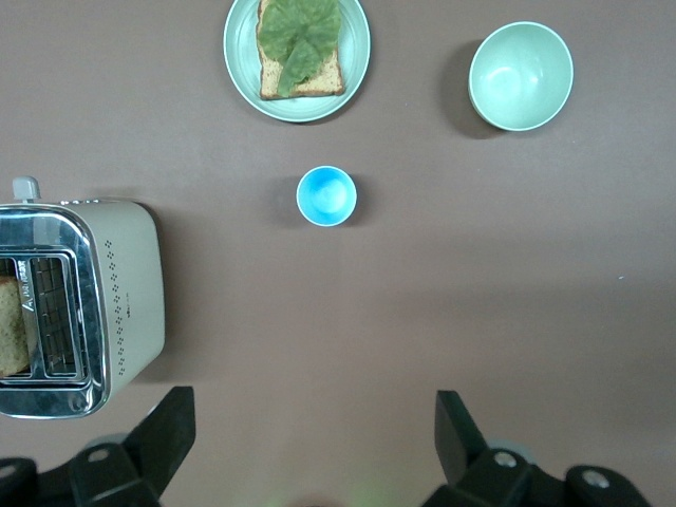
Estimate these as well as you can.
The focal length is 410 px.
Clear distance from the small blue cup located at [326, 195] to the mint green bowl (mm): 189
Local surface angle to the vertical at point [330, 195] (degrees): 82
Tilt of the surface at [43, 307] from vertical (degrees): 37
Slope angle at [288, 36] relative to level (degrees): 6
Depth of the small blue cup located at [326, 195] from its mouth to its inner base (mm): 48
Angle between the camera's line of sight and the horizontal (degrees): 81
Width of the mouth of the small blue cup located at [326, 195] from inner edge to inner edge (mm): 73
